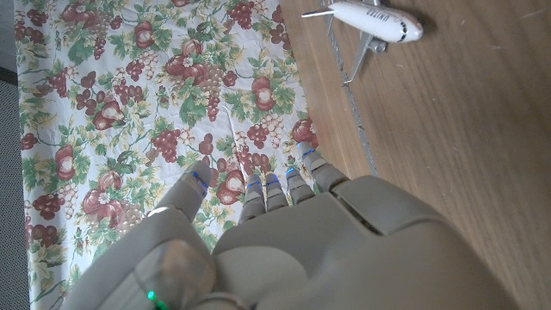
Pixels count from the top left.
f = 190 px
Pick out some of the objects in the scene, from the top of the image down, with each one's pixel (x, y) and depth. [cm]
- white toy airplane: [379, 25], 14.2 cm
- floral fruit-print tablecloth: [118, 97], 57.3 cm

